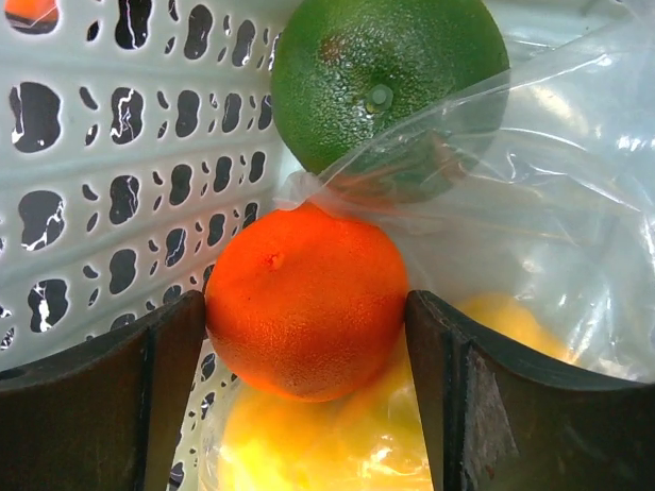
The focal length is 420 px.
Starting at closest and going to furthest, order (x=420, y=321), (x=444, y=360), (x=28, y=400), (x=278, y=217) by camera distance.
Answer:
(x=28, y=400)
(x=444, y=360)
(x=420, y=321)
(x=278, y=217)

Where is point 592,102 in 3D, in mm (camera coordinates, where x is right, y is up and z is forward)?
(95, 51, 148)

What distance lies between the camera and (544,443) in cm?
6.1

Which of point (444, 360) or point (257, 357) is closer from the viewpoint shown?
point (444, 360)

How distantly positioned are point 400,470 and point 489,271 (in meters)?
0.088

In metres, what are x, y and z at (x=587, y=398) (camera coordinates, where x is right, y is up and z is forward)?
(0.032, -0.019, 0.051)

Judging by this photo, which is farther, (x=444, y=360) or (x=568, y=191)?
(x=568, y=191)

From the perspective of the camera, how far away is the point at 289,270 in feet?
0.450

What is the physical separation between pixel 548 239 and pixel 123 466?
0.536 feet

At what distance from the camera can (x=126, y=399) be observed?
0.085 metres

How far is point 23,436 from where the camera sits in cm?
5.6

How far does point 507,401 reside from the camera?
0.072m

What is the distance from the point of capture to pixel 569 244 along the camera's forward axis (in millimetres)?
166

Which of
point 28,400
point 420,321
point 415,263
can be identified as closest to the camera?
point 28,400

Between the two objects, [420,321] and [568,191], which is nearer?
[420,321]

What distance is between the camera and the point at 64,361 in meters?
0.081

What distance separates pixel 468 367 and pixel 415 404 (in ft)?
0.189

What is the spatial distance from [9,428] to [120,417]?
0.032m

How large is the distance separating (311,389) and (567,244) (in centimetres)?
11.7

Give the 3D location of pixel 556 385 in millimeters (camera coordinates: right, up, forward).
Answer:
(34, -21, 61)

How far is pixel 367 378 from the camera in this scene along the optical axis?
0.143 m

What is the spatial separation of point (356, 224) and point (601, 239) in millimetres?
97

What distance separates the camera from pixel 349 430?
146 millimetres
